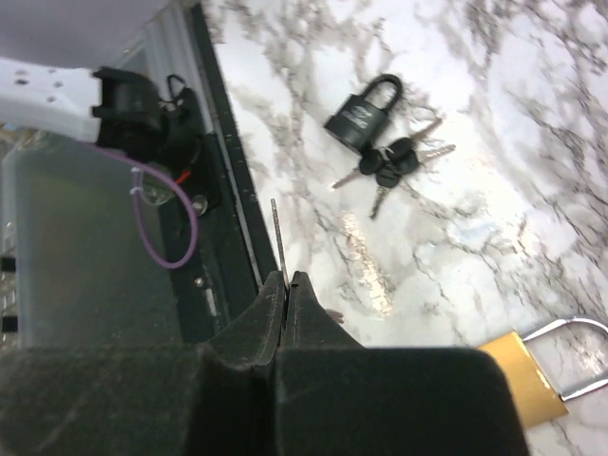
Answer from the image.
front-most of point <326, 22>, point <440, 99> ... Point <440, 99>.
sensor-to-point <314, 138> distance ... 44 centimeters.
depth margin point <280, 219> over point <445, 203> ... 9 centimeters.
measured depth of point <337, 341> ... 8 centimeters.
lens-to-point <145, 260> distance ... 54 centimeters.
